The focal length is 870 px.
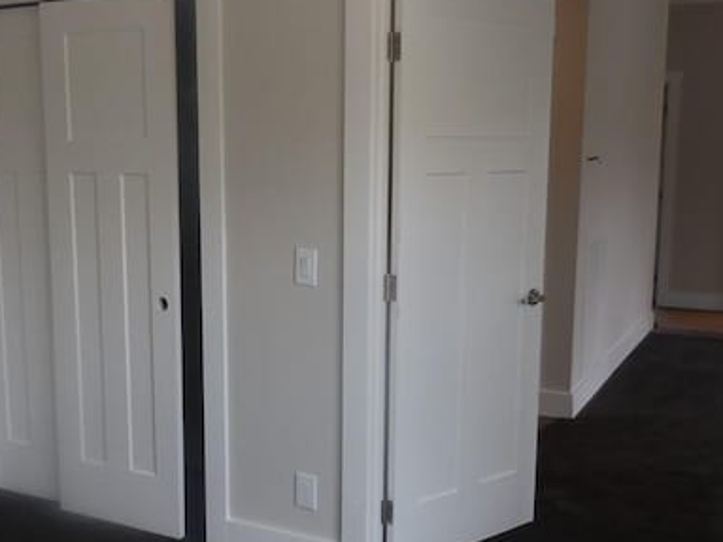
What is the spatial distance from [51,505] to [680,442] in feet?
9.82

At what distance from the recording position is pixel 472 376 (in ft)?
10.4

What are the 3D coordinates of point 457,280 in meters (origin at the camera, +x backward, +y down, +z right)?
(-3.06, 0.03, 0.33)

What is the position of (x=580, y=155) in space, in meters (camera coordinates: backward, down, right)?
(-4.60, -0.59, 1.13)

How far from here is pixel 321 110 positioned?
9.13ft

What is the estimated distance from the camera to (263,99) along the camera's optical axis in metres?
2.87

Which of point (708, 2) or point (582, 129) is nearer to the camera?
point (582, 129)

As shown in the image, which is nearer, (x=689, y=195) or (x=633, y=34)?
(x=633, y=34)

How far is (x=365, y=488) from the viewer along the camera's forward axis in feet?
9.50

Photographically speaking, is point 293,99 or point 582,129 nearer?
point 293,99

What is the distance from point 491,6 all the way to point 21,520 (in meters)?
2.64

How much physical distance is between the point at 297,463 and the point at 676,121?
592 centimetres

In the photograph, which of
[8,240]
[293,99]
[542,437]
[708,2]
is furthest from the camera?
[708,2]

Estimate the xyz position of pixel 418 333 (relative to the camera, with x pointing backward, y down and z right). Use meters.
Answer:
(-2.96, 0.21, 0.19)

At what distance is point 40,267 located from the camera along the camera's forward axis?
11.4ft

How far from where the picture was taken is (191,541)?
3.22 metres

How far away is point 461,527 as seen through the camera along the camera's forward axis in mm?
3218

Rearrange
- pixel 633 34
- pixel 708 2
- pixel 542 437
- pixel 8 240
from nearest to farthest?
pixel 8 240
pixel 542 437
pixel 633 34
pixel 708 2

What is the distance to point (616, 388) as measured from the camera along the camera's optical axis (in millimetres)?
5394

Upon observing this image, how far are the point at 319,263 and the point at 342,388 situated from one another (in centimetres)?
42

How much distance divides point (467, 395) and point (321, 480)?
0.62 m

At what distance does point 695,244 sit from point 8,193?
6154mm

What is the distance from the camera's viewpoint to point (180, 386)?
3.19 metres
